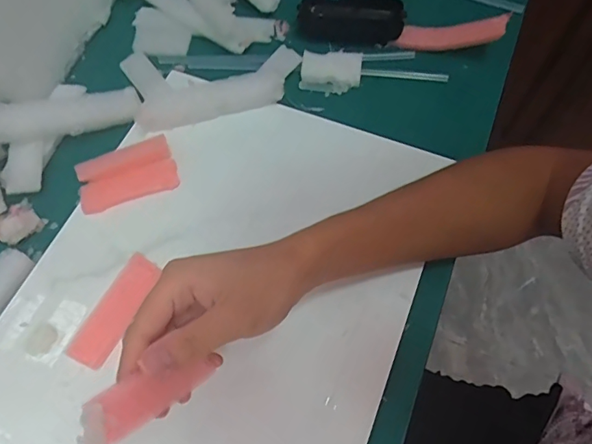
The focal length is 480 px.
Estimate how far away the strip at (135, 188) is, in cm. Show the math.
Opposite edges: (80, 201), (177, 171)
Real size ≈ 9.0 cm
Apparent size = √((177 − 80)² + (201 − 171)²) = 102 px
Depth = focal length × real size / apparent size = 480 × 9.0 / 102 = 42.4 cm
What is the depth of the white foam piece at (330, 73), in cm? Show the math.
Opposite edges: (300, 73), (361, 73)
Real size ≈ 6.1 cm
Apparent size = 361 − 300 = 61 px
Depth = focal length × real size / apparent size = 480 × 6.1 / 61 = 48.0 cm
